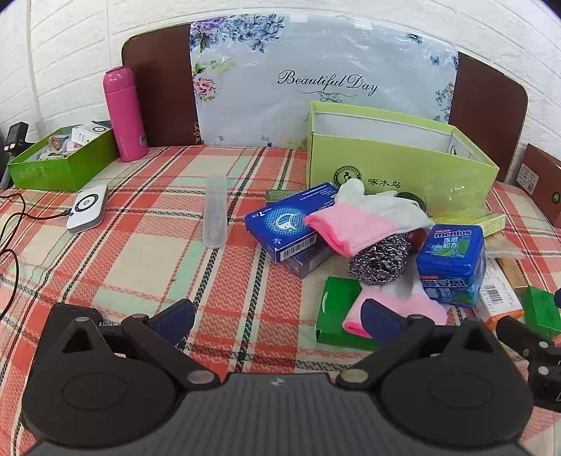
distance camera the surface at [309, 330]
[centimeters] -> About 20.4 cm.
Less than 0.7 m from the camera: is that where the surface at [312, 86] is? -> Yes.
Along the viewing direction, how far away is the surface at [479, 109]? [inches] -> The depth is 13.7 in.
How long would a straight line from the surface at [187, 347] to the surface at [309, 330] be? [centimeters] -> About 10.1 cm, straight-line.
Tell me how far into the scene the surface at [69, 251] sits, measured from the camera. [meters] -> The surface at [69, 251] sits about 0.255 m away.
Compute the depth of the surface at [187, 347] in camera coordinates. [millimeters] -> I'd estimate 187 mm.
